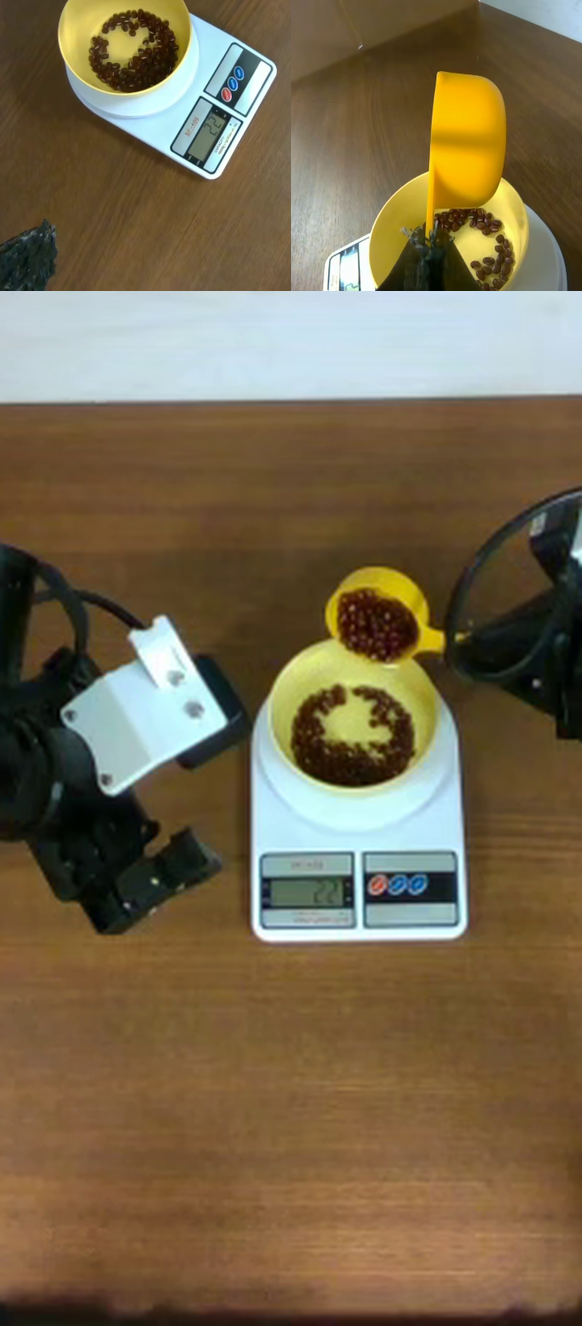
### From the camera's point of view, is the bowl at x=127, y=44 more than 0.2 metres away? (Y/N)
Y

### So how far away from us is the surface at x=191, y=48 in this picture? [m] Leave out the unit.
0.303

### distance from camera to the surface at x=143, y=133? [m] Leave out the unit.
0.311

### Find the distance between the surface at x=266, y=83 and the camera. [m] Leave out the unit.
0.307

### If I'm looking through this camera, how far away is the surface at x=7, y=207? [m] Leave out the unit.
0.348

### how far away is the surface at x=249, y=60 from the camera in this shot
[m] Leave out the unit.
0.309

### Say how far the surface at x=191, y=48 is from the surface at x=7, y=207. [m] Leave out the unit.
0.268

### Give the depth of the surface at x=94, y=256 relative to the camera. [m] Leave out the unit.
0.326

